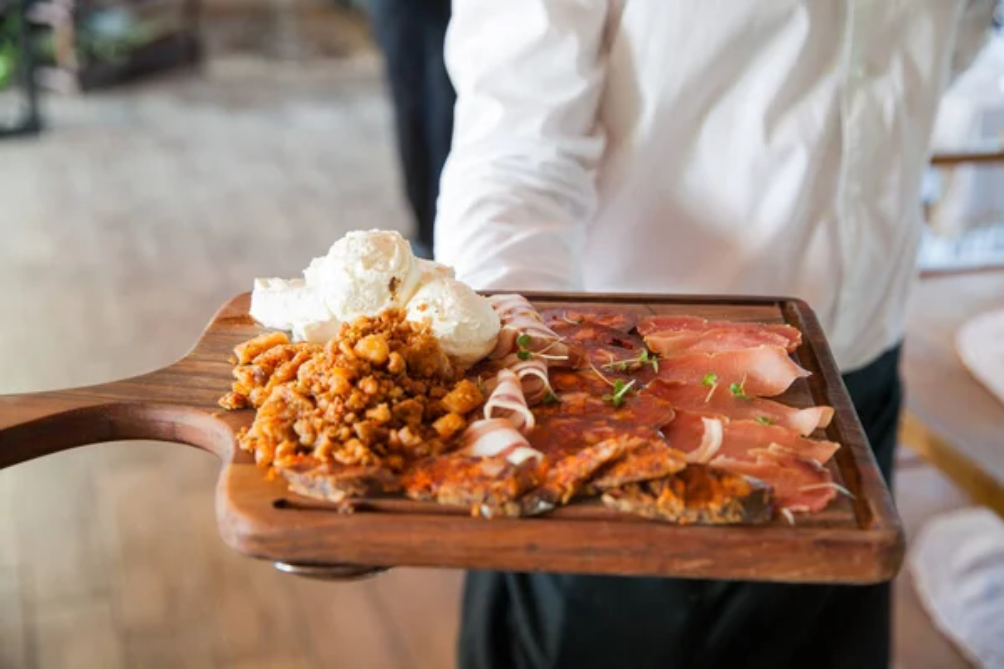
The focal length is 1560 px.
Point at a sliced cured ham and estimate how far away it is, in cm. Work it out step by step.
Pixel: (740, 407)
Edges: (645, 388), (829, 423)
Span in the image = sqrt((829 - 645)**2 + (423 - 388)**2) = 187 px
Actual span ~ 10.0 cm
Distance = focal length * actual span / span in the image = 1560 * 10.0 / 187 = 83.4 cm
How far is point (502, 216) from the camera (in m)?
0.973
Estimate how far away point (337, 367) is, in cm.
80.2
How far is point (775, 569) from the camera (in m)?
0.737
